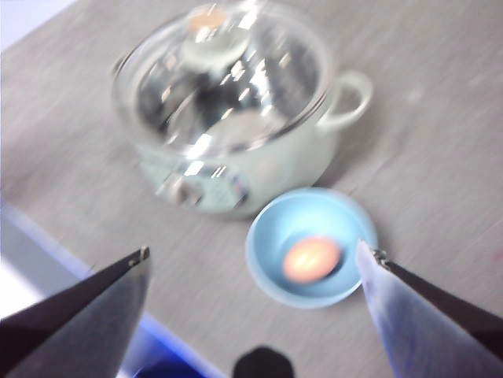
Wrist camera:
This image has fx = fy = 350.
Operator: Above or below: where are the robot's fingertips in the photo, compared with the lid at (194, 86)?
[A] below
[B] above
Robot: A
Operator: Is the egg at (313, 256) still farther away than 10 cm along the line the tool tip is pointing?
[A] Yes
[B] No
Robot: A
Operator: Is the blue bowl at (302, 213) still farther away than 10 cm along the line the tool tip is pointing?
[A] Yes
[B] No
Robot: A
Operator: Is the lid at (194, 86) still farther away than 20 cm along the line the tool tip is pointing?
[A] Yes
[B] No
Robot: A
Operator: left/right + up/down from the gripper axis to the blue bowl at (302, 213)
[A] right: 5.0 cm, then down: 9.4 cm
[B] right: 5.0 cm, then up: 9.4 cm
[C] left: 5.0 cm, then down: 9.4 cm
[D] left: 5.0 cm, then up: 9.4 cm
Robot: A
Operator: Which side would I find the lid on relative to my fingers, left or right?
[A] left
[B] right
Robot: A
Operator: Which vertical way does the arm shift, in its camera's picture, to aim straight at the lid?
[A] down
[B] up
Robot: B
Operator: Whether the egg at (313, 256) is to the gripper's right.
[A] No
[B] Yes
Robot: B
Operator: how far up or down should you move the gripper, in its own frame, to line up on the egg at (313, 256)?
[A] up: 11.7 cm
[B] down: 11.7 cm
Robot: B
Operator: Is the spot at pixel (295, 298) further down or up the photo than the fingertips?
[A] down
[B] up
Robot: A
